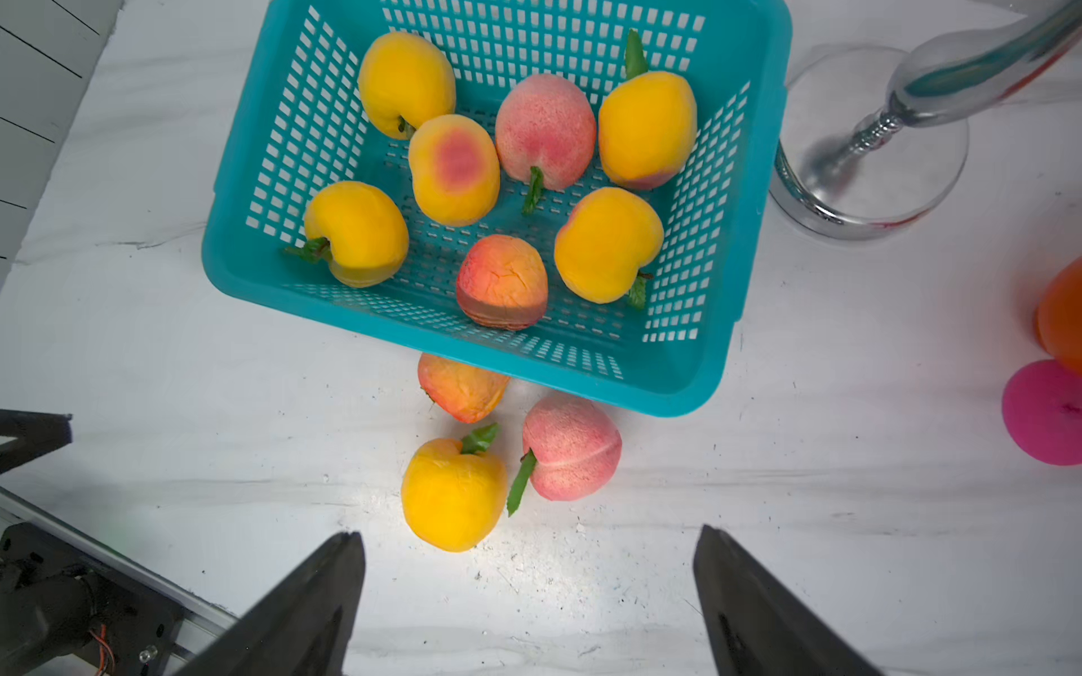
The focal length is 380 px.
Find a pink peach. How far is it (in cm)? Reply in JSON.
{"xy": [570, 449], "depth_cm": 26.1}
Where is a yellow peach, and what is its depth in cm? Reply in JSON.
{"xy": [455, 494], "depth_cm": 26.8}
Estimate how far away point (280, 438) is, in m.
0.35
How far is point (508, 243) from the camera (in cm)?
28.2
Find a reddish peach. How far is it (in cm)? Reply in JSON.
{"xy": [463, 387], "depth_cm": 27.7}
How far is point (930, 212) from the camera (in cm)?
31.9
